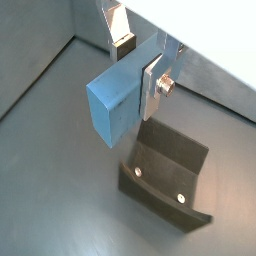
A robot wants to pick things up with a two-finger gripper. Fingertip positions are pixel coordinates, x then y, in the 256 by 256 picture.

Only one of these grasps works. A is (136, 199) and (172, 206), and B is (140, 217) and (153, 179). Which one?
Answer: B

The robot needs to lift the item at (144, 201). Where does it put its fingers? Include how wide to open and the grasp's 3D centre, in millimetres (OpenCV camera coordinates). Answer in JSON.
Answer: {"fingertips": [[139, 215], [168, 191]], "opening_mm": 53, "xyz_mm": [43, 80, 226]}

